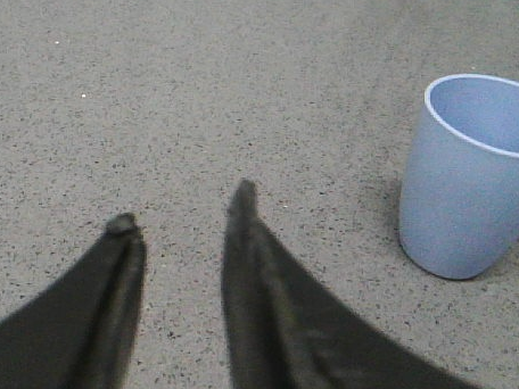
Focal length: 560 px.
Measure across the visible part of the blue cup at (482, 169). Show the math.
Physical size ≈ 12.0 cm
Opposite edges: (456, 277), (505, 80)
Size in pixels = √((505 - 456)² + (277 - 80)²) = 203 px
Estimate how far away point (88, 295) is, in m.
0.084
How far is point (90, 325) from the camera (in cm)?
7.5
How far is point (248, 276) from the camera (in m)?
0.099
